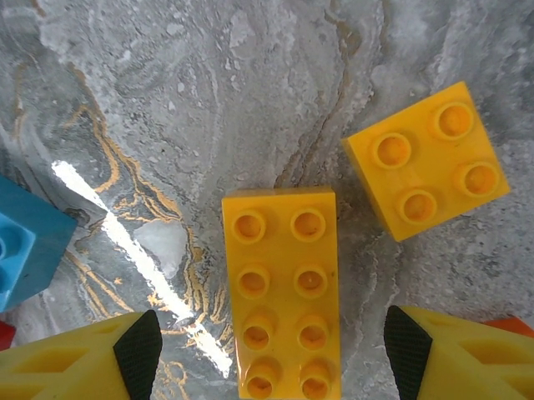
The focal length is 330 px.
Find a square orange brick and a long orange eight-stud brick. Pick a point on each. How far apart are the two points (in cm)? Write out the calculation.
Square orange brick: at (425, 171), depth ~ 8.5 cm
Long orange eight-stud brick: at (284, 292), depth ~ 9.3 cm
Gap in the image plane ~ 5.0 cm
Depth gap = 9.3 - 8.5 = 0.8 cm
Distance = sqrt(gap in the image plane**2 + depth gap**2) = sqrt(5.0**2 + 0.8**2) = 5.1 cm
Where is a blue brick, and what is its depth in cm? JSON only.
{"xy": [25, 242], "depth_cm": 10.0}
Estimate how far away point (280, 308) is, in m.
0.094
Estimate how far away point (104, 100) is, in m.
0.110
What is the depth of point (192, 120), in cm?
10.8
